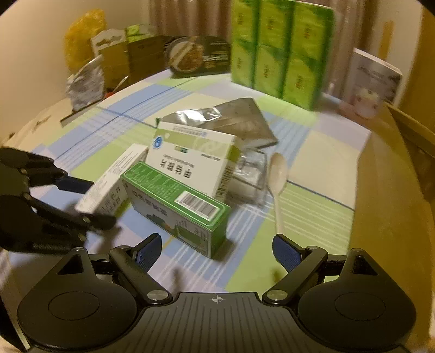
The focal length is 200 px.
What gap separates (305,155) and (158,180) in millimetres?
242

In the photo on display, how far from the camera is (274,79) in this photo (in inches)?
17.21

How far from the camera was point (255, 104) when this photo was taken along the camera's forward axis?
0.309 meters

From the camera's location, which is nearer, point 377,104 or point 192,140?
point 192,140

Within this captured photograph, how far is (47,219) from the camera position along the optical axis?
117 millimetres

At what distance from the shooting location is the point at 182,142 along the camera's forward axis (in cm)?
22.6

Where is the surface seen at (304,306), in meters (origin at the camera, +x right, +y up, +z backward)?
(0.026, -0.035, -0.049)

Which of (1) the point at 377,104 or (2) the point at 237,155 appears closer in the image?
(2) the point at 237,155

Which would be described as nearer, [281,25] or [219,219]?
[219,219]

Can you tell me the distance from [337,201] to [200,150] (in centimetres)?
19.8

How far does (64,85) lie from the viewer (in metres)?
1.167

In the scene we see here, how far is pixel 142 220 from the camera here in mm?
224

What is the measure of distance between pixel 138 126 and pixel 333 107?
1.597ft

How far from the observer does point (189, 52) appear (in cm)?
49.5

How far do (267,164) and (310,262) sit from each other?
0.206 m

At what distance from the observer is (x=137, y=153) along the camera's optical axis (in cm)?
24.6

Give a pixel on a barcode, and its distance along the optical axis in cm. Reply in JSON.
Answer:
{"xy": [198, 205], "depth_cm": 17.1}

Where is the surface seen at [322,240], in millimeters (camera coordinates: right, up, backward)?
(124, -61, -210)
